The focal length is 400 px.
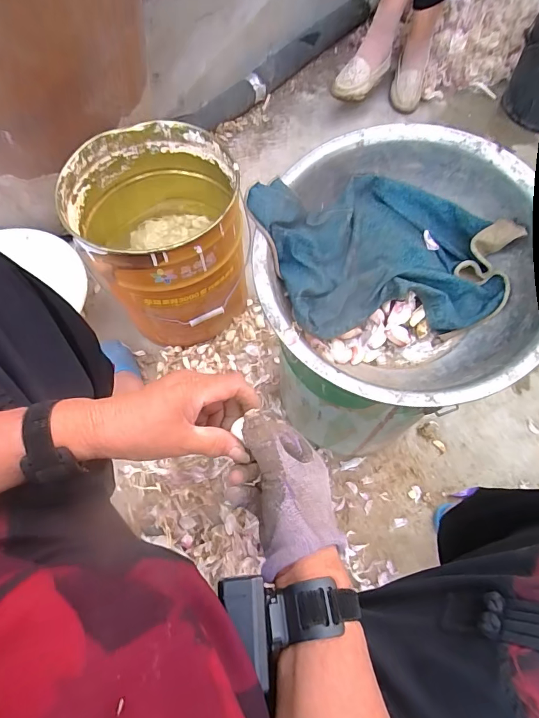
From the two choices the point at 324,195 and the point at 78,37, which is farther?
the point at 78,37

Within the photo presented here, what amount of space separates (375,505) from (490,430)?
0.296m

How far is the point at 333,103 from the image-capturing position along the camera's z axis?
132.4 centimetres

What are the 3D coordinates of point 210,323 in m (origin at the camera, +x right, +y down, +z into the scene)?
(-0.127, -0.076, 0.860)

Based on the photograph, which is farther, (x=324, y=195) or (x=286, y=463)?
(x=324, y=195)

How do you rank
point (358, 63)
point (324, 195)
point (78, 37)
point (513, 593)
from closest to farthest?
point (513, 593) < point (324, 195) < point (78, 37) < point (358, 63)

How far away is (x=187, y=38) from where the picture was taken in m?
1.264

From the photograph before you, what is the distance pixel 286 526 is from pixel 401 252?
375 millimetres

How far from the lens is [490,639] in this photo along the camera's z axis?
0.261 m

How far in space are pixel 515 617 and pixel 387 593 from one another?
106 mm

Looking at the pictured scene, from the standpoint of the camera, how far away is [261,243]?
465 mm

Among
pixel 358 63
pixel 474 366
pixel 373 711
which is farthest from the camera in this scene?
pixel 358 63

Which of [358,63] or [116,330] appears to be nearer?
[116,330]

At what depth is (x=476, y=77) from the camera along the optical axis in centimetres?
133.2

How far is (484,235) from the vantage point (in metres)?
0.487

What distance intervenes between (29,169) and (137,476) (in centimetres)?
64.9

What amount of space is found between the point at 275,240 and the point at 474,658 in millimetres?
419

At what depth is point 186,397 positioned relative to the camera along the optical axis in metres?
0.325

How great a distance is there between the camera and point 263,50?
49.43 inches

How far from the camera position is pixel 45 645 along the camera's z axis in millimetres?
204

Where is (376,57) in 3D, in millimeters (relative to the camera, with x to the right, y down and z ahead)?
(309, -863, 1164)

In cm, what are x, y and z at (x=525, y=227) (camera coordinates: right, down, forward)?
(30.5, -15.6, 47.4)

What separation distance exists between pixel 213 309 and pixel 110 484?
19.52 inches
